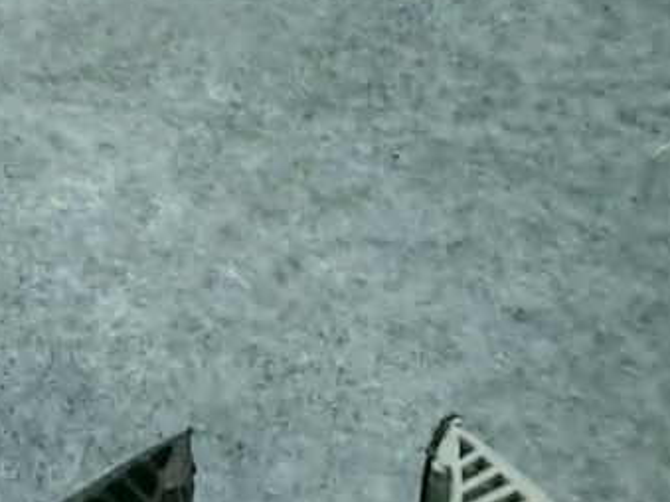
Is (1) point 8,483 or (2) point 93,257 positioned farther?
(2) point 93,257

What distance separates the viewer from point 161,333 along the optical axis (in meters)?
0.185

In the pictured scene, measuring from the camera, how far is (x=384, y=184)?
19.5 centimetres

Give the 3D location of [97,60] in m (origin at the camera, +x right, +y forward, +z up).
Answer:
(-0.058, 0.219, 0.047)

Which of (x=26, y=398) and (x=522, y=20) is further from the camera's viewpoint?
(x=522, y=20)

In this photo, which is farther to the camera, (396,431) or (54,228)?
(54,228)

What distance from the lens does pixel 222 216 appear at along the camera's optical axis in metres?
0.196

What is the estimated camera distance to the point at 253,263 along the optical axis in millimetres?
190

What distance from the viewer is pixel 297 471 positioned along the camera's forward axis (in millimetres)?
168

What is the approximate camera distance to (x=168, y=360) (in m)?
0.182

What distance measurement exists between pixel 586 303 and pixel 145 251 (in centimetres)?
9.2

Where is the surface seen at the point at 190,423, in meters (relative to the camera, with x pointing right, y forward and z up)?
(-0.029, 0.175, -0.035)

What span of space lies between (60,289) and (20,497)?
0.151ft

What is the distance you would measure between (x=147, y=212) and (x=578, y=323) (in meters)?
0.094

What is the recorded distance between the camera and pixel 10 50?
223mm

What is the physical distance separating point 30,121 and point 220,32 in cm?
5.1

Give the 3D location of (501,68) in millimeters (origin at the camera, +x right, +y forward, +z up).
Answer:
(36, 205, 40)

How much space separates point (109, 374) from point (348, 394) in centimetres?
5.0

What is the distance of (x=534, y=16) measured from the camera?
210mm

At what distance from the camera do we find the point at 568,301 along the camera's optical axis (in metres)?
0.180
